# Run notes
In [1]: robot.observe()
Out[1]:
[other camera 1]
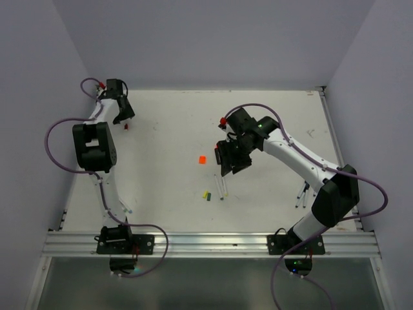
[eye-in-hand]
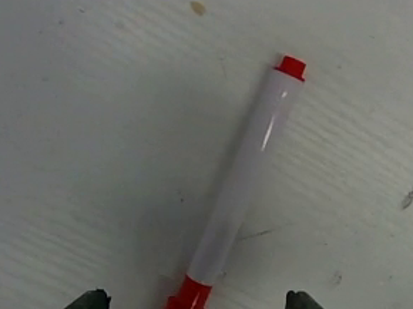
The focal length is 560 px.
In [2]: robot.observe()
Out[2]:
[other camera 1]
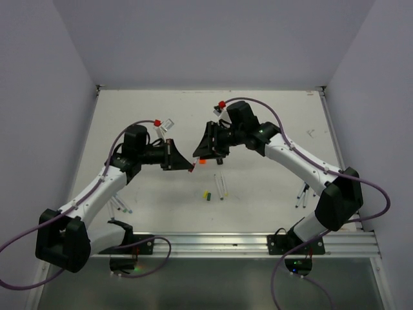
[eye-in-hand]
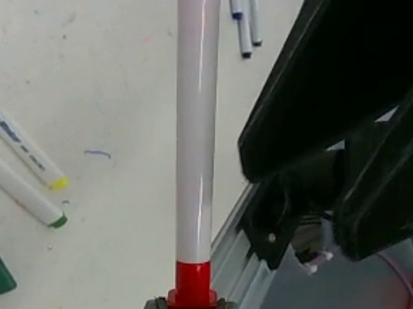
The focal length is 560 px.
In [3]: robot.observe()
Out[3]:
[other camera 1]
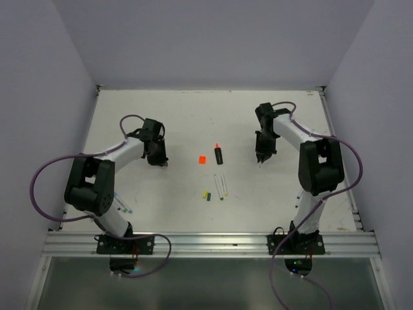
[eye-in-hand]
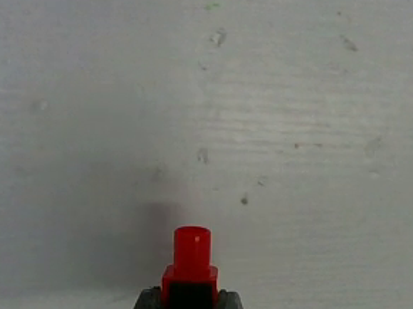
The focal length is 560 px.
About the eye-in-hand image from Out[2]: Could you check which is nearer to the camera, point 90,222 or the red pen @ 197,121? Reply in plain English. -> Pretty sure it's the red pen @ 197,121.
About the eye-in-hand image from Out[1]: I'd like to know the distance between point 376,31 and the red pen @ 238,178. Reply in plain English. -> Approximately 6.1 cm.
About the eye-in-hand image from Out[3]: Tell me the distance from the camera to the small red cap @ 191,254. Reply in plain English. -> 12.9 cm.
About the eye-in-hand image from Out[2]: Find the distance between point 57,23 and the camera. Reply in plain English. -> About 37.4 cm from the camera.
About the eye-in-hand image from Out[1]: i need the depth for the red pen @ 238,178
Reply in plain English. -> That's 17.4 cm.
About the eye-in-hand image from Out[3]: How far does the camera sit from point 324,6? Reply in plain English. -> Estimated at 13.8 cm.
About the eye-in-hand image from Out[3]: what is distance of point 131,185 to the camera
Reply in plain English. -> Looks like 14.8 cm.
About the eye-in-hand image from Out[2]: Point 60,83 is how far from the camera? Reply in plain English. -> It's roughly 36.9 cm from the lens.
